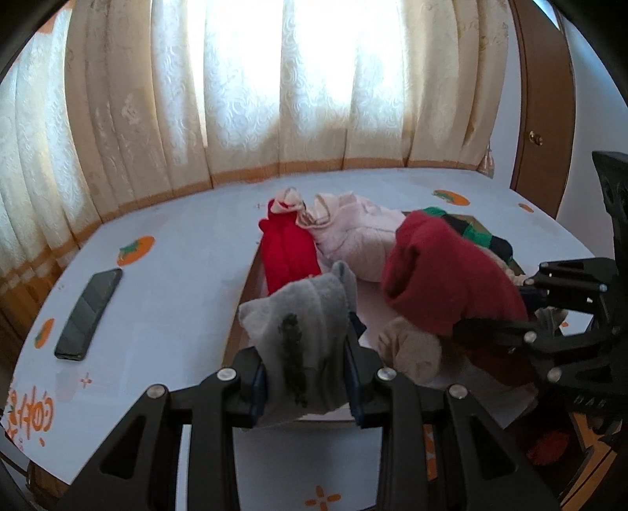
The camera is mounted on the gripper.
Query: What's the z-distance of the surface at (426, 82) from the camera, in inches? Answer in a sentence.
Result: Looking through the camera, the surface at (426, 82) is about 16.4 in away.
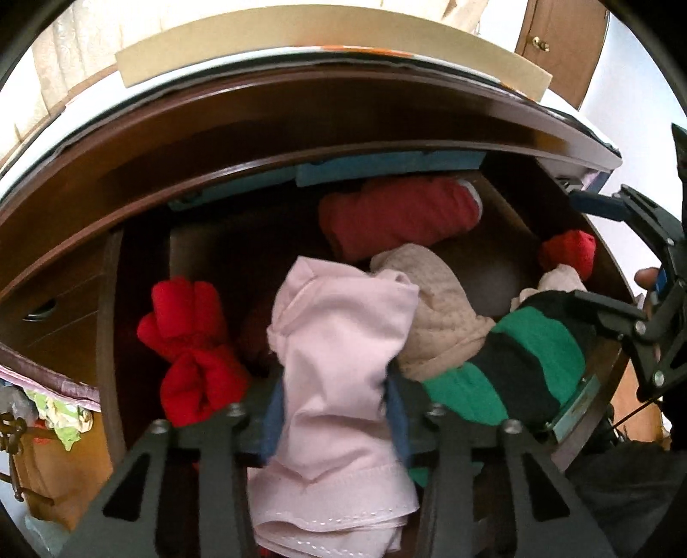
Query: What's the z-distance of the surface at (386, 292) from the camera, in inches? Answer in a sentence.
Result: Looking through the camera, the surface at (386, 292) is about 4.1 in away.
